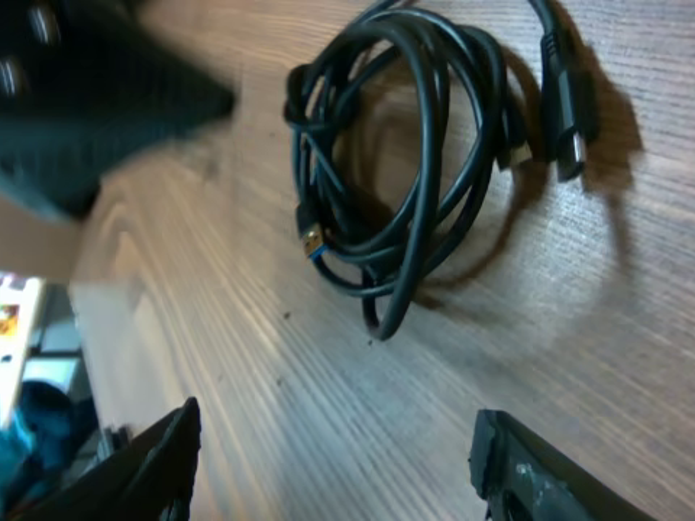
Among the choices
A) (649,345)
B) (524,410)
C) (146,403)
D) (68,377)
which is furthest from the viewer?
(68,377)

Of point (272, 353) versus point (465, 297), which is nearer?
point (465, 297)

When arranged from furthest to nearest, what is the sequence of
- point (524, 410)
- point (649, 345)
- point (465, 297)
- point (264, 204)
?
point (264, 204), point (465, 297), point (524, 410), point (649, 345)

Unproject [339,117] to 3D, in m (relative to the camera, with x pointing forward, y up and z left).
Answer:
(0.234, 0.071, 0.004)

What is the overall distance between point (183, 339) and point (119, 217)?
0.880ft

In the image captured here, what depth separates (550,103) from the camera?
14.6cm

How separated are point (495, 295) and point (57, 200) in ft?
0.517

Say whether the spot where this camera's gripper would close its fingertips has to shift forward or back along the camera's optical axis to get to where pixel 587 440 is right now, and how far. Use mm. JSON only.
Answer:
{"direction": "forward", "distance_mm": 43}

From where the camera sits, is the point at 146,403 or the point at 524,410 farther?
the point at 146,403

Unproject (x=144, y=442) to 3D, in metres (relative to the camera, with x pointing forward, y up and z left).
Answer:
(0.074, -0.029, 0.032)

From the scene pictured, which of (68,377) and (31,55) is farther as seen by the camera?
(68,377)

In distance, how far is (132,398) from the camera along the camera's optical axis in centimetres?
44.1

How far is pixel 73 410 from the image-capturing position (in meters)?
2.032

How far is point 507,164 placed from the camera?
164 mm

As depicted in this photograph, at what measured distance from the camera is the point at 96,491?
0.060 meters

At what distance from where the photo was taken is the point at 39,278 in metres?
0.716

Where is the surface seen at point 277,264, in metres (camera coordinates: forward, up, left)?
(0.279, -0.002, 0.042)

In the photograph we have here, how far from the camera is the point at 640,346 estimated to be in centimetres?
13.1

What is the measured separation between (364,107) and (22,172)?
0.152 metres

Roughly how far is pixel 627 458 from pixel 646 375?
0.024 meters

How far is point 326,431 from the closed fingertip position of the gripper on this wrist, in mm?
140

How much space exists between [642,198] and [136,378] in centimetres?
43.8

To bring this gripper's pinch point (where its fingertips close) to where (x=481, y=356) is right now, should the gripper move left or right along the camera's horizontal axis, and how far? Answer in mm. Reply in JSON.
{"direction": "right", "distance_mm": 49}

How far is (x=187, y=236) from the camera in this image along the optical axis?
0.391 m

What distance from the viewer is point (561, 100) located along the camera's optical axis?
0.141 meters

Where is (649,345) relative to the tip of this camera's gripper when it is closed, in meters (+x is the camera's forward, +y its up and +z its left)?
(0.034, 0.011, -0.084)

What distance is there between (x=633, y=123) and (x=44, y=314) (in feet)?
7.502
